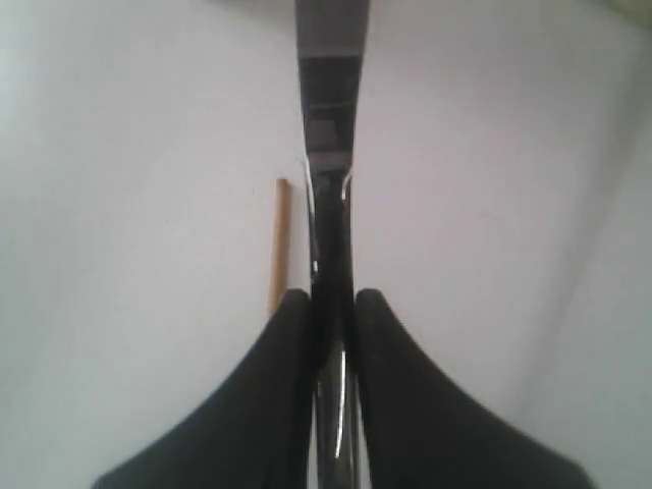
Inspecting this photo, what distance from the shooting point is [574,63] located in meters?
0.278

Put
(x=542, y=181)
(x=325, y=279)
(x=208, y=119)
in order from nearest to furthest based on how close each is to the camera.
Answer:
(x=325, y=279) → (x=542, y=181) → (x=208, y=119)

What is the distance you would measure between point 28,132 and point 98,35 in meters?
0.080

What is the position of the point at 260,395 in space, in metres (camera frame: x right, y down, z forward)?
(-0.011, 0.029, 0.085)

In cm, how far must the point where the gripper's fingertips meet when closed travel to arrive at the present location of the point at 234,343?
14.8

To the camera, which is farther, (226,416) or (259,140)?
(259,140)

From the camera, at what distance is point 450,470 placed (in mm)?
62

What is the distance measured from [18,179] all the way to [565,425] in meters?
0.328

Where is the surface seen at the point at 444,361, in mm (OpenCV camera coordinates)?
(57, 65, 240)

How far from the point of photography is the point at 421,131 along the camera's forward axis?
0.280 metres

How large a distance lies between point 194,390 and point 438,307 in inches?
5.09

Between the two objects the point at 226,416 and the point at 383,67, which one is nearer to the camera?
the point at 226,416

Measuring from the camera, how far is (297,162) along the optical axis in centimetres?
28.5

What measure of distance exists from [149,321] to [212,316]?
1.38 inches

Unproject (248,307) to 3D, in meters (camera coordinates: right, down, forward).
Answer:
(-0.040, 0.044, 0.263)

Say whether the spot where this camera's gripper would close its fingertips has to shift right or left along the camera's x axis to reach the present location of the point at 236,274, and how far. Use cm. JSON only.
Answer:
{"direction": "left", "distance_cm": 4.7}

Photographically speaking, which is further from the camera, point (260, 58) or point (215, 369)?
point (260, 58)

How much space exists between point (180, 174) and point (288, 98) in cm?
7.8

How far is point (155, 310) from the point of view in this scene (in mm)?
271

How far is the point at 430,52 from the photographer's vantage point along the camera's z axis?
294 millimetres

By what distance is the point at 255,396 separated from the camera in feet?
0.278

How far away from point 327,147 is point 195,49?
0.247m

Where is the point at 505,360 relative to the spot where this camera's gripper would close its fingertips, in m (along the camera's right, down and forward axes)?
(0.085, 0.032, 0.116)

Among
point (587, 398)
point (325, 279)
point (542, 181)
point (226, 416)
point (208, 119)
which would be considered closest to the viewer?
point (226, 416)

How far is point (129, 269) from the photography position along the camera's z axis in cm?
28.1

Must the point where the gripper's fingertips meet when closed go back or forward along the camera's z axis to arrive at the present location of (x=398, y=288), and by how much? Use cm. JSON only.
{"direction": "forward", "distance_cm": 13.4}

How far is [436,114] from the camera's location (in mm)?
282
